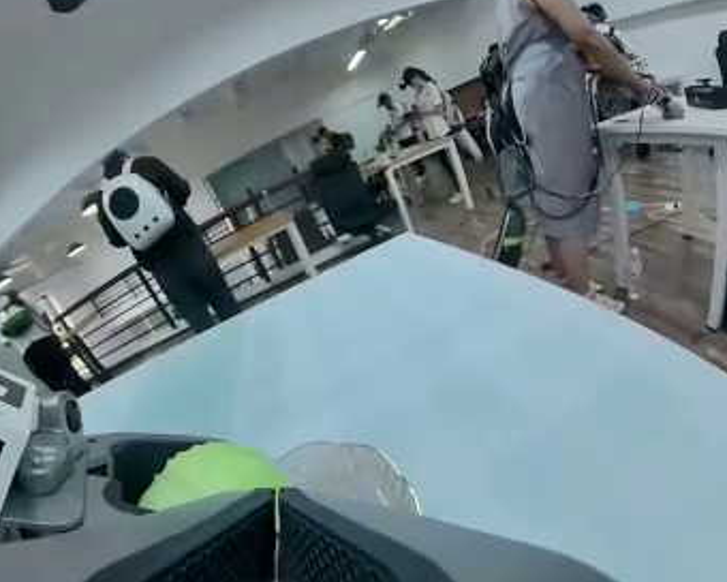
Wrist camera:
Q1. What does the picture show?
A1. A gripper's view of a pale blue tabletop with a green object and a clear dish near the jaws, while several people stand and work at tables in the room beyond.

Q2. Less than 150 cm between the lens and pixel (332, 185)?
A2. no

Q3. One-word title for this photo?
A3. Workspace

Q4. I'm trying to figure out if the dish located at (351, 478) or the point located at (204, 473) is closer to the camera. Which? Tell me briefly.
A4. The point located at (204, 473) is closest.

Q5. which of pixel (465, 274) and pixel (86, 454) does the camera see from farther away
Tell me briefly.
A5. I think pixel (465, 274).

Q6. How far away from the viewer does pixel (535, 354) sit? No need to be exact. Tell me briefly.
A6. It's 30 cm away.

